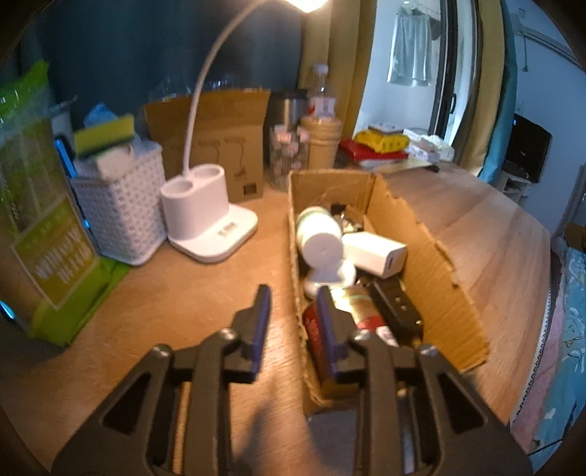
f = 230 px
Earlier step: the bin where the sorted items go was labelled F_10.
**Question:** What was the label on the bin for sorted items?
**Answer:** F_10

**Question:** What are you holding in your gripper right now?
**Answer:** Nothing is visibly held

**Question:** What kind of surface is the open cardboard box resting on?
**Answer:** A brown wooden tabletop

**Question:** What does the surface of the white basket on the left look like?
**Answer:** It has a woven, grid-like texture with small openings.

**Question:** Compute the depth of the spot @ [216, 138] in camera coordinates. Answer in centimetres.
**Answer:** 27.2

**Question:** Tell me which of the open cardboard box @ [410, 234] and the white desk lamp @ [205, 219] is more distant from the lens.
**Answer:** white desk lamp

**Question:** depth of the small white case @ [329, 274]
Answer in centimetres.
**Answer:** 20.3

